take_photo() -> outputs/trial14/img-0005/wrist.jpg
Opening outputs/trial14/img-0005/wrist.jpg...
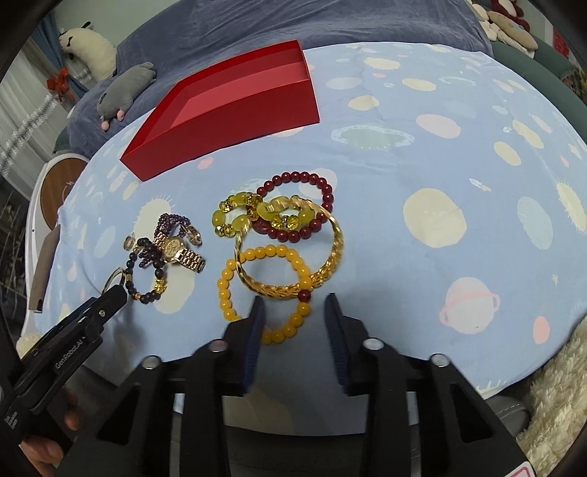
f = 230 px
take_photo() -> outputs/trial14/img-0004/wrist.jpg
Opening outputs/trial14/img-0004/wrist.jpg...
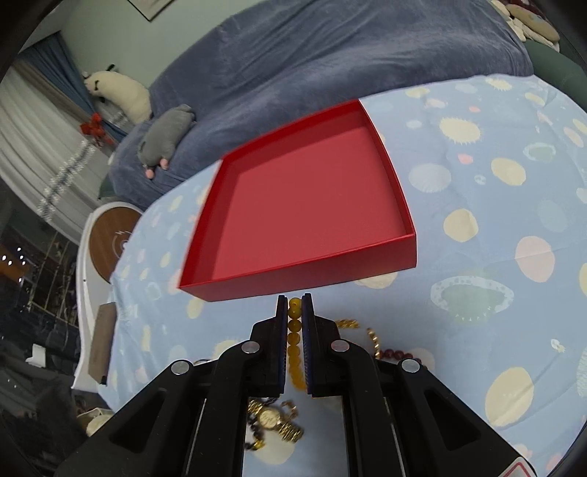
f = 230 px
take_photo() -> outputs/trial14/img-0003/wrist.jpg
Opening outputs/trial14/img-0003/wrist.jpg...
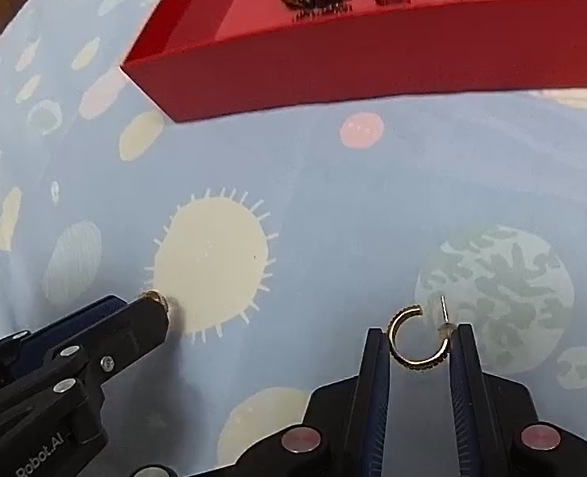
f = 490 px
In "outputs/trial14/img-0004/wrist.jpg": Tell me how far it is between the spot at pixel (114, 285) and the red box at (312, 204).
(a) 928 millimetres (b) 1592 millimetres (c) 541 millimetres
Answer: (c)
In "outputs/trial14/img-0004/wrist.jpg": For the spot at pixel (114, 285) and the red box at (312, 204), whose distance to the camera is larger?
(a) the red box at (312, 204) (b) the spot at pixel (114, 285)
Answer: (b)
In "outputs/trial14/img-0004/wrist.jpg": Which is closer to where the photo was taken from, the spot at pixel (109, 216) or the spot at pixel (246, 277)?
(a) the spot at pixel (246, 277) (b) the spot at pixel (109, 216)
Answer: (a)
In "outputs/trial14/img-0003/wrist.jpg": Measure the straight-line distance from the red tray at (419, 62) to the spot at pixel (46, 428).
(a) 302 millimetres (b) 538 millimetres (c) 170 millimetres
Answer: (c)
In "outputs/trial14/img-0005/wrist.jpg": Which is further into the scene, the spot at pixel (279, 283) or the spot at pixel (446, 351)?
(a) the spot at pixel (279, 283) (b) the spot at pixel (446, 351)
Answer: (a)
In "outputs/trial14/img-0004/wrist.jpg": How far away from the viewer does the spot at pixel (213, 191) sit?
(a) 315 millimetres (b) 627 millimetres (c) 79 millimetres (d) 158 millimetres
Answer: (a)
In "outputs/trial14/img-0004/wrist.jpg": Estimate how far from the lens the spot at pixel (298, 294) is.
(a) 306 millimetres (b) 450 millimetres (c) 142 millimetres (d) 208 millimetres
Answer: (d)
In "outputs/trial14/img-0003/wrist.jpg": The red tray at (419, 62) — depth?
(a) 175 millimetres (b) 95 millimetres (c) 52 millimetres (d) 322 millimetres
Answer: (a)
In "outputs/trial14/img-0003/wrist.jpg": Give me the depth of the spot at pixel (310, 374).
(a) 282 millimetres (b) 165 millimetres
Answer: (b)
